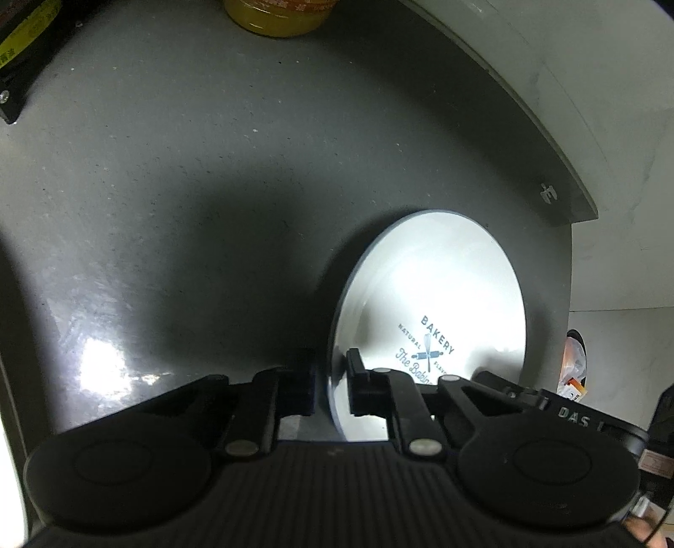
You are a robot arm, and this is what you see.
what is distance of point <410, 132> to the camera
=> That's 8 inches.
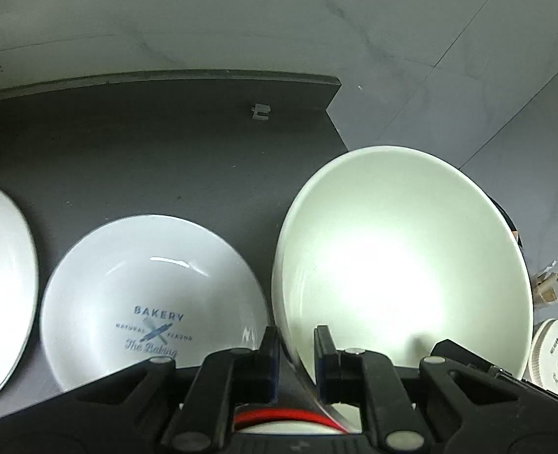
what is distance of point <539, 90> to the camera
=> That's 24 inches.
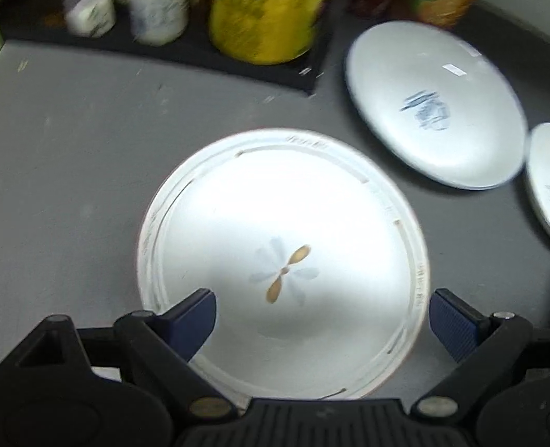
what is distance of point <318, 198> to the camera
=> That's 11 inches.
